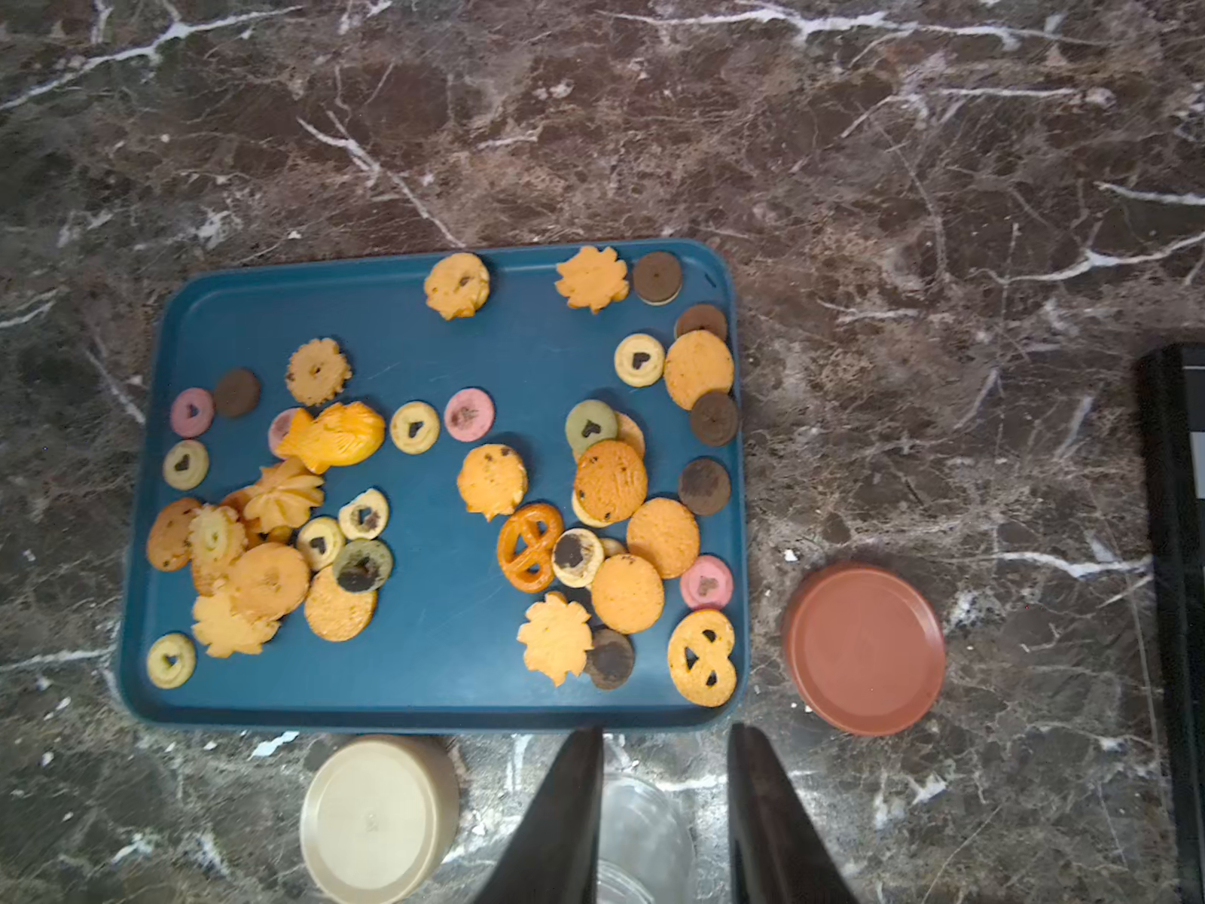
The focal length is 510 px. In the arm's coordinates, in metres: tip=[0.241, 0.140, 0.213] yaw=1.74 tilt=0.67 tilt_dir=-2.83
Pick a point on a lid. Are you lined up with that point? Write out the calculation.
Lid: at (861, 626)
Spot straight below the gripper: (702, 635)
Gap right in the image: about 0.084 m
Gap up in the image: about 0.007 m
Image right, in the arm's axes = (cos(yaw), sin(yaw)) = (cos(1.74), sin(1.74)) = (-0.168, 0.986)
Image up, in the arm's axes = (-sin(yaw), cos(yaw)) = (-0.986, -0.168)
Move = gap right * image right + gap up * image up = 0.084 * (-0.168, 0.986) + 0.007 * (-0.986, -0.168) = (-0.021, 0.082) m
Target = tip + move = (0.241, 0.140) + (-0.021, 0.082) = (0.220, 0.222) m
Length of the move = sqrt((-0.021)^2 + 0.082^2) = 0.085 m
Lined up (within 0.02 m)? 0.085 >= 0.02, so no
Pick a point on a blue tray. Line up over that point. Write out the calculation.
Blue tray: at (430, 673)
Spot straight below the gripper: (702, 635)
Gap right in the image: about -0.162 m
Gap up in the image: about -0.023 m
Image right, in the arm's axes = (cos(yaw), sin(yaw)) = (cos(1.74), sin(1.74)) = (-0.168, 0.986)
Image up, in the arm's axes = (-sin(yaw), cos(yaw)) = (-0.986, -0.168)
Move = gap right * image right + gap up * image up = -0.162 * (-0.168, 0.986) + (-0.023) * (-0.986, -0.168) = (0.050, -0.156) m
Target = tip + move = (0.241, 0.140) + (0.050, -0.156) = (0.291, -0.016) m
Length of the move = sqrt(0.050^2 + (-0.156)^2) = 0.164 m
Lined up before the move (within 0.02 m)? 0.164 >= 0.02, so no
